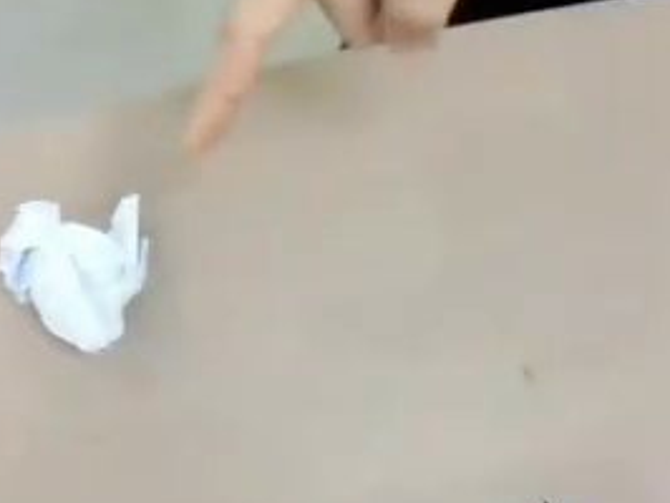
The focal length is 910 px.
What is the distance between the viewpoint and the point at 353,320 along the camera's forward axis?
1.304 ft

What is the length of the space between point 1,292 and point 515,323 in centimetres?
22.9

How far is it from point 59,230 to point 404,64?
18.6cm

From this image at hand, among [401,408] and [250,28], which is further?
[401,408]

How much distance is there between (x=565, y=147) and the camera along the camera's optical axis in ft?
1.442

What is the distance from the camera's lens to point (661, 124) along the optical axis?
454mm

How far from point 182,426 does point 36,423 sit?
6.2cm

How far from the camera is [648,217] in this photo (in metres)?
0.437

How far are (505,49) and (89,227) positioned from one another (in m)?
0.226

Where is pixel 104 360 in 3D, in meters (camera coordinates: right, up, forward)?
(-0.097, -0.046, 0.375)

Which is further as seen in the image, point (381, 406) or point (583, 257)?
point (583, 257)

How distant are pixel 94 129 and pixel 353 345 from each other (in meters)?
0.152

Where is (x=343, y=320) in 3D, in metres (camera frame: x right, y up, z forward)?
(0.004, -0.030, 0.397)

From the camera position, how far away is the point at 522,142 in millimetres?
436

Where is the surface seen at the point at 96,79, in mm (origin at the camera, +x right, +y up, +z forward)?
(-369, 276, 1389)

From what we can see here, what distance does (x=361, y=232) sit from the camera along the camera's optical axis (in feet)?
1.342

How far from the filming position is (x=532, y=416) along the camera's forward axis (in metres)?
0.399

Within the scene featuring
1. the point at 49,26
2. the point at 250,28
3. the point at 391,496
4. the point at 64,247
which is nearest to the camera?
the point at 250,28

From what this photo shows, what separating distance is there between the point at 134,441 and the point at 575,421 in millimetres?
196

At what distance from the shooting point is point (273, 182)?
409mm

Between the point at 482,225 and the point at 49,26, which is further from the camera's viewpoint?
the point at 49,26

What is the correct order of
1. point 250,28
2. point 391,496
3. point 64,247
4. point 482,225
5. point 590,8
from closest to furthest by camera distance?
point 250,28 < point 64,247 < point 391,496 < point 482,225 < point 590,8

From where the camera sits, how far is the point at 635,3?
0.472 m
